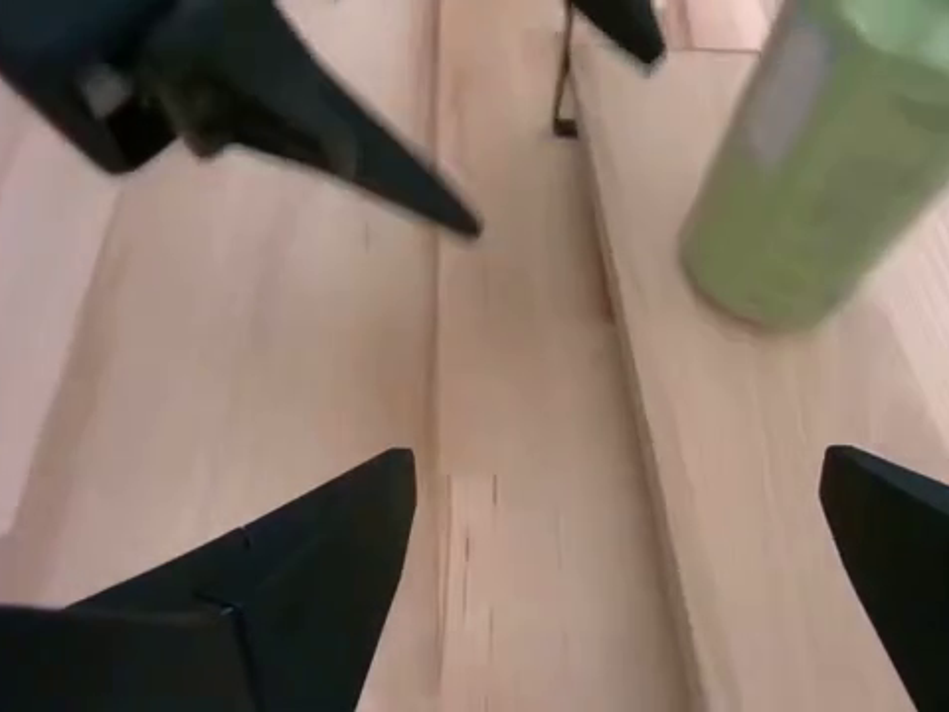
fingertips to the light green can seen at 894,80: 111 mm
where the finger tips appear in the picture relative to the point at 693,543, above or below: above
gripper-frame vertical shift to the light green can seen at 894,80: up: 65 mm
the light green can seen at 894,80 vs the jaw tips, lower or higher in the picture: higher
